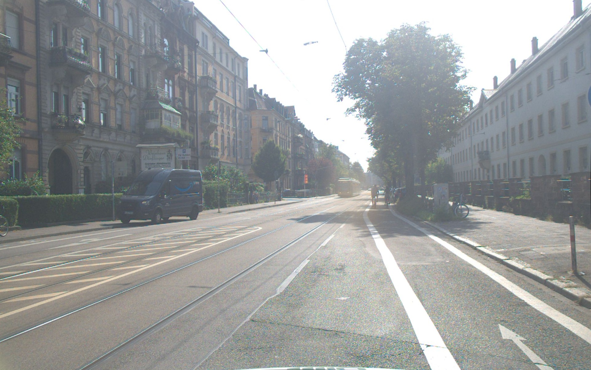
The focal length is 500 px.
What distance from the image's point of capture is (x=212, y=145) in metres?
55.8

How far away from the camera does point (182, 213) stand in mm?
26529

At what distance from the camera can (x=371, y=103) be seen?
125 feet

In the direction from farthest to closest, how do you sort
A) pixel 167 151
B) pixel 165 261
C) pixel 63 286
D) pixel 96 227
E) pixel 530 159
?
pixel 530 159
pixel 167 151
pixel 96 227
pixel 165 261
pixel 63 286

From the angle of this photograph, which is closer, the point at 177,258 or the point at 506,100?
the point at 177,258

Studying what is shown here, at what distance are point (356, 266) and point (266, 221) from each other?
48.3ft

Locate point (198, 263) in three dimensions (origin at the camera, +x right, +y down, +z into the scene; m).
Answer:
(-2.13, 1.62, 10.38)

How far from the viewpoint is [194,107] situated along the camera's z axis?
5357cm

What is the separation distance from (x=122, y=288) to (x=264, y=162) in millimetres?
68671

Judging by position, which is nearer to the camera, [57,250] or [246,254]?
[246,254]

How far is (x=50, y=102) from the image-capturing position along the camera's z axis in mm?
30087

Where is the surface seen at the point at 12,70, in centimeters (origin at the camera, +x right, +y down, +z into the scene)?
(-1580, -585, 2727)

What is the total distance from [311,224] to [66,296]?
13.9m

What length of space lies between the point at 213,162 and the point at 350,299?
52.5 metres

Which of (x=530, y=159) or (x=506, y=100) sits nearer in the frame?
(x=530, y=159)

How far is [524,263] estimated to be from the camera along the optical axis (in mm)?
9648

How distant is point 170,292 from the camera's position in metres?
7.47

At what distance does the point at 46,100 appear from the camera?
29.7 m

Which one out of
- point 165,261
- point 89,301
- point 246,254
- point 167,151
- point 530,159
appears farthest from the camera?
point 530,159

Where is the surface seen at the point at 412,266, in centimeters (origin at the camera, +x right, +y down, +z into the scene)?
(213, 154, 947)

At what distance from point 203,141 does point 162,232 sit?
125 feet

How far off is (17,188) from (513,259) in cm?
2412

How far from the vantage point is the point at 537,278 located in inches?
331
